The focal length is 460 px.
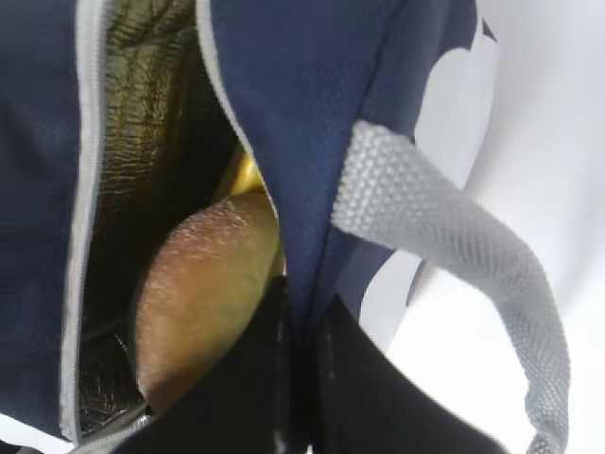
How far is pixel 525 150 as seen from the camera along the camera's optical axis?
0.284 m

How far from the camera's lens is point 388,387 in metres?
0.072

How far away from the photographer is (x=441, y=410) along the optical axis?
6.5 cm

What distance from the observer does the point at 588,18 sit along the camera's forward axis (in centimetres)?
27.6

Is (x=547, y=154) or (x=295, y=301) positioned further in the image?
(x=547, y=154)

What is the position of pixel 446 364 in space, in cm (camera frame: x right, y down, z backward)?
(8.9, 9.7, -29.2)

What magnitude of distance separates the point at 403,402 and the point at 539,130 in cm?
26.1

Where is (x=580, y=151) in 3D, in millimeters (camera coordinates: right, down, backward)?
(161, -34, -273)

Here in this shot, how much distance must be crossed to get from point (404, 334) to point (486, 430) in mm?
72

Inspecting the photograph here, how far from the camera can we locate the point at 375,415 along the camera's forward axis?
6.4 centimetres

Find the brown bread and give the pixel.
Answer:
(204, 284)

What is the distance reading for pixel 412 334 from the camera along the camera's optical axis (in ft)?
0.987

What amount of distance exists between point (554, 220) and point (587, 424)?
0.115 meters

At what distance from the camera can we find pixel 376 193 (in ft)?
0.303

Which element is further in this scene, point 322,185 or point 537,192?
point 537,192

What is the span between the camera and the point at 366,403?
0.067 m

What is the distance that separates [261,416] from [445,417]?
0.025 meters

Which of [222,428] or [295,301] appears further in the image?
[295,301]
